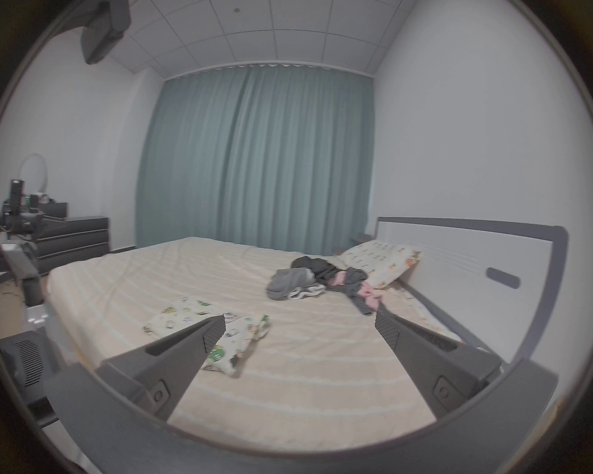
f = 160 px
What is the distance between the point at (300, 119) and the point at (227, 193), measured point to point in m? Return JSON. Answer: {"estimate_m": 1.26}
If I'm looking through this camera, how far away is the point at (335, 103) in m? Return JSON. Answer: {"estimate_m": 1.61}
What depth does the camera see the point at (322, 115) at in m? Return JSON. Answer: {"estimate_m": 1.63}
